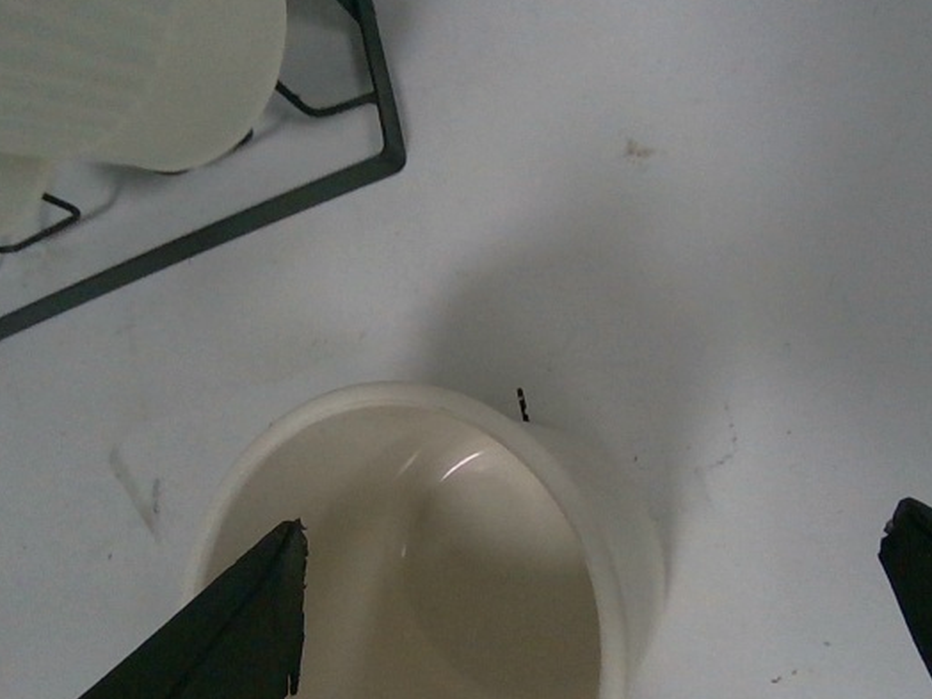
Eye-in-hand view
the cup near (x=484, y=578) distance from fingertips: 13 cm
